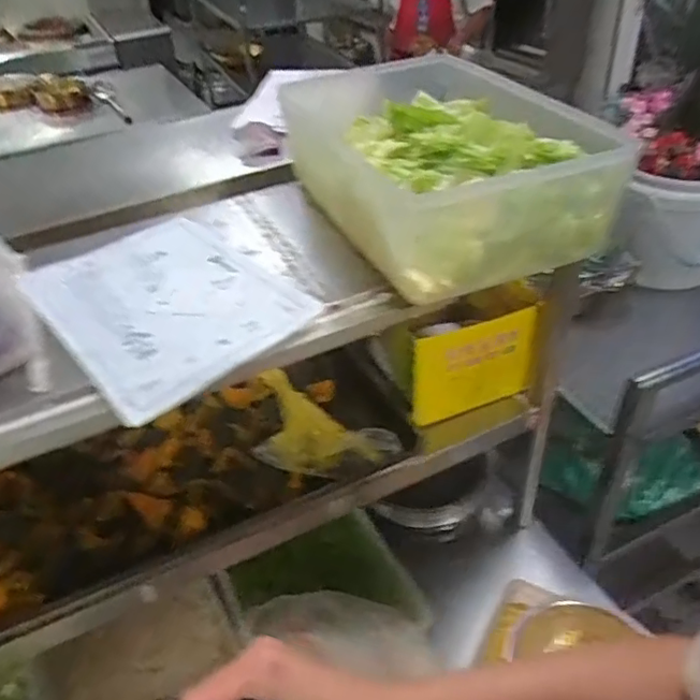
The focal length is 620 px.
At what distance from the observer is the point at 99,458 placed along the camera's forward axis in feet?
2.704

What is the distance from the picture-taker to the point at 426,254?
583 mm

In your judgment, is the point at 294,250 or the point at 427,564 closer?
the point at 294,250

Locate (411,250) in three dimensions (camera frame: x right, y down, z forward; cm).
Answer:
(5.7, -9.2, 57.6)

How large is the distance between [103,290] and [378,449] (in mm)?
371

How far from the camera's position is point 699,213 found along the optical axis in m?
1.133

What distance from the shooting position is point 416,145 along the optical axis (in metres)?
0.653

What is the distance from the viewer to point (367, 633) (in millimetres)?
824

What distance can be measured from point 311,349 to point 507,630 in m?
0.566

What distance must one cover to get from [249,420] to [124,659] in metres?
0.408

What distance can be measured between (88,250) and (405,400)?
0.445 meters

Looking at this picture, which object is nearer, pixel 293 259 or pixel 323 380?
pixel 293 259

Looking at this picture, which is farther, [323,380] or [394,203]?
[323,380]

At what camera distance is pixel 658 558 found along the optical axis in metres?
1.397

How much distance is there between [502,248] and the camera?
59.4cm

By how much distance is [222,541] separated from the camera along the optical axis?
75.4 centimetres

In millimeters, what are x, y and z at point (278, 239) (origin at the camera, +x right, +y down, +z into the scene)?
(-82, -127, 716)

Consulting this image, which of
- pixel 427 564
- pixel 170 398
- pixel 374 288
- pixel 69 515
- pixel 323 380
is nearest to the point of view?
pixel 170 398

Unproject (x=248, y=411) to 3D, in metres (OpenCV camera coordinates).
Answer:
(-0.143, 0.087, 0.879)

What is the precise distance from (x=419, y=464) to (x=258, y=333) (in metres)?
0.339

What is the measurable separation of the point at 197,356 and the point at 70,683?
637 mm

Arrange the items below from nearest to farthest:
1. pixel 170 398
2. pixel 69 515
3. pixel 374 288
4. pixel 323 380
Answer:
pixel 170 398 < pixel 374 288 < pixel 69 515 < pixel 323 380

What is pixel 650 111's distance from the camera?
123.9 centimetres
